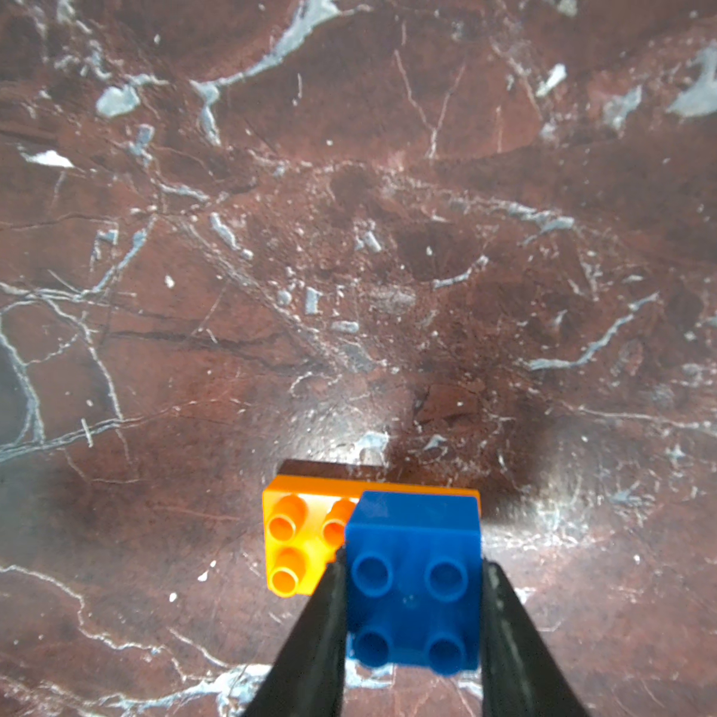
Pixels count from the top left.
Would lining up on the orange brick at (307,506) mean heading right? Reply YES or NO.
NO
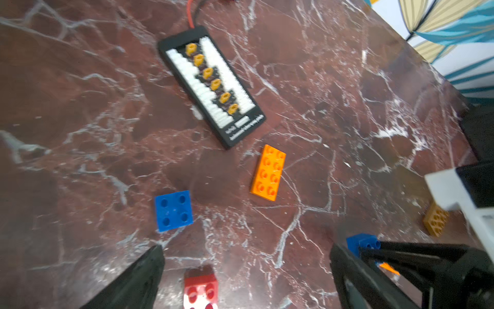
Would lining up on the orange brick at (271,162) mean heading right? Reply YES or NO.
YES
